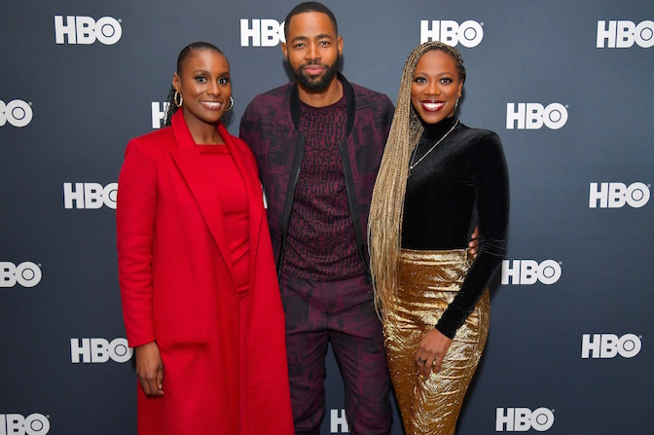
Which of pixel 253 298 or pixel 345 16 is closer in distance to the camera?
pixel 253 298

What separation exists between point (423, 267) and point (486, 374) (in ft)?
3.37

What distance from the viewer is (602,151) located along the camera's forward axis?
7.62ft

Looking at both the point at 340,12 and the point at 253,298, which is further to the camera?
the point at 340,12

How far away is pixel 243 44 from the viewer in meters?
2.22

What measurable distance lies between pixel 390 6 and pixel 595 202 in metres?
1.23

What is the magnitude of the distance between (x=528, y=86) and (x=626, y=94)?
1.43 feet

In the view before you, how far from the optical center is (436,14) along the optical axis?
222 centimetres

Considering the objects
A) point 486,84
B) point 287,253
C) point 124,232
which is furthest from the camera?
point 486,84

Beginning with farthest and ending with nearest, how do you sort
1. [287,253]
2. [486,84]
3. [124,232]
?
[486,84] → [287,253] → [124,232]

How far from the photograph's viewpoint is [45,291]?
2311 mm

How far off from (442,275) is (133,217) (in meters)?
0.96

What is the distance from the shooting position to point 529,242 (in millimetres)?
2378

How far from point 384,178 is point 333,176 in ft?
0.58

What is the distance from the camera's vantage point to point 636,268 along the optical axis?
2.40 meters

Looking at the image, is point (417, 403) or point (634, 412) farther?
point (634, 412)

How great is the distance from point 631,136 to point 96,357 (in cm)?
254

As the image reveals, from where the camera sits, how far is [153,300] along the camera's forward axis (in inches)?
64.3

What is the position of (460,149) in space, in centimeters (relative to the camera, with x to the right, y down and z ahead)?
(41, -21, 163)

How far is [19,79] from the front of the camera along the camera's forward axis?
2199mm

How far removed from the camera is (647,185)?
7.71 ft

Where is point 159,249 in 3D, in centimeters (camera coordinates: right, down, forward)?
(-51, 10, 160)

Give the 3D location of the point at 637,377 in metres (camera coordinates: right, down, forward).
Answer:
(1.44, 0.74, 2.47)
